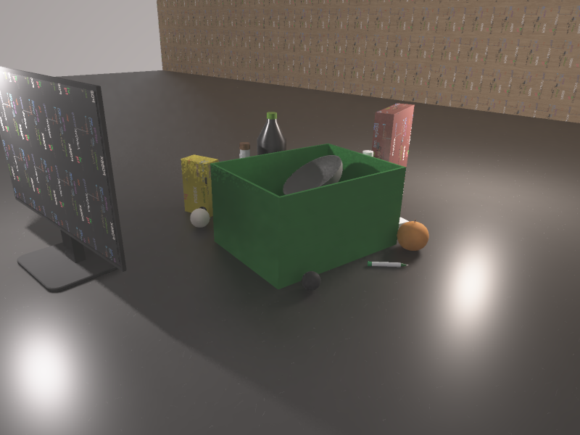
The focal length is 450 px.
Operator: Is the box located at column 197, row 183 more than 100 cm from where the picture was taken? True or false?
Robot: True
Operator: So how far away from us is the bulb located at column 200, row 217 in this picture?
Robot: 126.8 cm
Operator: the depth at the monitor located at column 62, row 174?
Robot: 94.3 cm
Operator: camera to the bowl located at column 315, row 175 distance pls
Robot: 128.6 cm
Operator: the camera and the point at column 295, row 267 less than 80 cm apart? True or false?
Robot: False
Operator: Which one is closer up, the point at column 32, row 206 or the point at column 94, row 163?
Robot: The point at column 94, row 163
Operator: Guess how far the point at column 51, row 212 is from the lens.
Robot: 105.5 cm
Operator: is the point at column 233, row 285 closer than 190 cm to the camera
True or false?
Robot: True
